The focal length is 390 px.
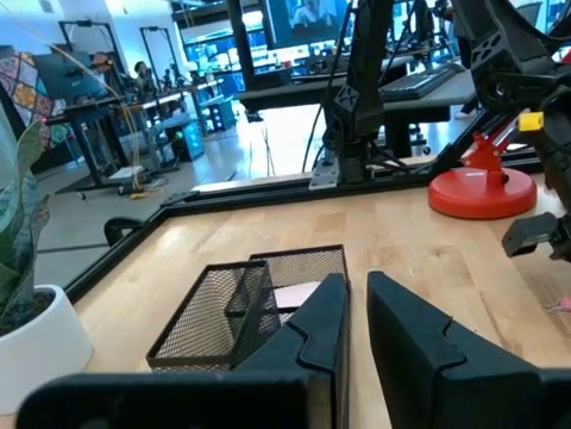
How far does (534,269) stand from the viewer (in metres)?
0.368

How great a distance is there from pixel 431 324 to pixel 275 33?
1.253m

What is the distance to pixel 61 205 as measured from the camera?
13.903ft

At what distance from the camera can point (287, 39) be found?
122.2 centimetres

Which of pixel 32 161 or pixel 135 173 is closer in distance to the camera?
pixel 32 161

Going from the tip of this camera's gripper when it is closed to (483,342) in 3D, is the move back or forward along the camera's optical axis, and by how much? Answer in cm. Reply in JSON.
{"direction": "back", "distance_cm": 4.6}

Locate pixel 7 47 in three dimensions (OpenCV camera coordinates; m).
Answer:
(-3.207, -1.939, 4.725)

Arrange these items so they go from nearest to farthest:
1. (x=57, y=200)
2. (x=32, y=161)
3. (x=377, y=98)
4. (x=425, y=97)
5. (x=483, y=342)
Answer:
1. (x=483, y=342)
2. (x=32, y=161)
3. (x=377, y=98)
4. (x=425, y=97)
5. (x=57, y=200)

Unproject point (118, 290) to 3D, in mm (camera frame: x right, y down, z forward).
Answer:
(-219, 100, 523)

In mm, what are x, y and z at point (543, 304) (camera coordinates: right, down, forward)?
(230, 80, 323)

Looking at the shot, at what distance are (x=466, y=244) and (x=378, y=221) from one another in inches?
5.41

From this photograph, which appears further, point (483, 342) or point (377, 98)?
point (377, 98)

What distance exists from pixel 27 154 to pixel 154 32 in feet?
16.831

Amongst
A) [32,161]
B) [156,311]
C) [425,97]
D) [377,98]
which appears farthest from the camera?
[425,97]

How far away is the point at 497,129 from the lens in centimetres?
48.3

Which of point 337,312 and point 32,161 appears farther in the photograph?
point 32,161

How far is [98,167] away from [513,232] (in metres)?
4.380

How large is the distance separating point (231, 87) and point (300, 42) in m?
3.984

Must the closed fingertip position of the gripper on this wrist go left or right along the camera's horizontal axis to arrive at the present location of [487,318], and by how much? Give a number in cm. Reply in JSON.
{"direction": "right", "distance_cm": 15.9}

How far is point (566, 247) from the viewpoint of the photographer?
0.311 metres

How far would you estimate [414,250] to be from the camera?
0.451m

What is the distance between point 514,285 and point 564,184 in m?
0.105

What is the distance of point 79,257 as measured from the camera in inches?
112.75

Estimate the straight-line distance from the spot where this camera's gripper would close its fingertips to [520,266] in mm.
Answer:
354

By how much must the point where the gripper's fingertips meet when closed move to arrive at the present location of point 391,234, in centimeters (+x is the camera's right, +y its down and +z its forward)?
(12.3, 0.6, 39.3)

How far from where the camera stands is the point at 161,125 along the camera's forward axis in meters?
4.394

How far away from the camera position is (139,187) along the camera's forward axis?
152.52 inches
